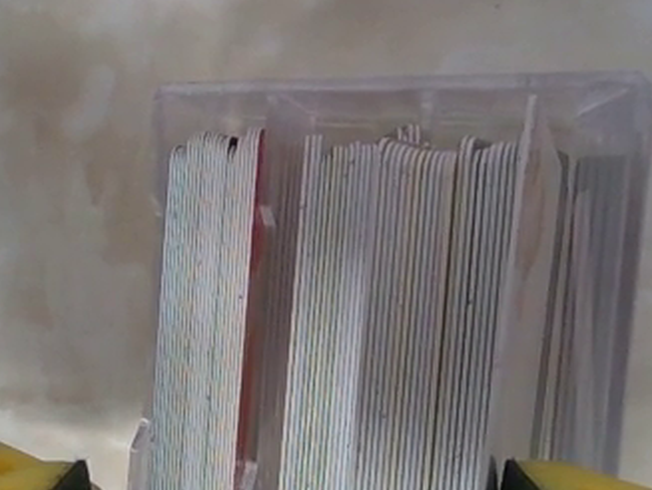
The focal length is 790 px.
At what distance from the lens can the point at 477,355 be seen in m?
0.11

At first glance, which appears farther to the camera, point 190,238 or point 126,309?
point 126,309

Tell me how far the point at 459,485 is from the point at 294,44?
0.12 meters

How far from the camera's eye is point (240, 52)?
0.684 ft

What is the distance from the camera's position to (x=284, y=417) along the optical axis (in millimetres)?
142

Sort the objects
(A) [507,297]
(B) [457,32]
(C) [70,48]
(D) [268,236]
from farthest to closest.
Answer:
(C) [70,48]
(B) [457,32]
(D) [268,236]
(A) [507,297]

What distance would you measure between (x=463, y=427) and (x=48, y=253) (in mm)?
170

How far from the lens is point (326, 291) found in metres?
0.13

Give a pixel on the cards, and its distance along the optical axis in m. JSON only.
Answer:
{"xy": [371, 375], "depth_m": 0.122}

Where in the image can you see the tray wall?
(591, 116)

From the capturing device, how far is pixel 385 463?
121 millimetres

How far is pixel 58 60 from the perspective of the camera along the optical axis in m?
0.24

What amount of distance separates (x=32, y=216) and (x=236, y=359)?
13.2 cm

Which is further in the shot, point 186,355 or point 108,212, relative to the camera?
point 108,212

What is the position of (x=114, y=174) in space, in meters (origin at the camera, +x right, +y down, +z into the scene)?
(-0.063, -0.021, 0.230)

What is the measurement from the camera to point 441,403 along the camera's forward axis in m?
0.12

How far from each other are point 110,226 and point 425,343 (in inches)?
5.51

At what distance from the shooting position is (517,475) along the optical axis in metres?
0.09

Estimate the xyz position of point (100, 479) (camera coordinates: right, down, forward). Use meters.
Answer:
(-0.068, 0.070, 0.237)
